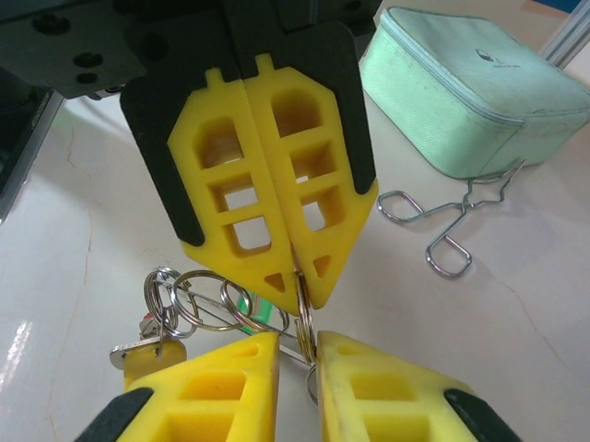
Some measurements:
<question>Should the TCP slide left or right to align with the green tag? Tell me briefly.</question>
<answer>Should be left.</answer>
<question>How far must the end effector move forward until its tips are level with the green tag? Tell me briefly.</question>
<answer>12.2 cm.</answer>
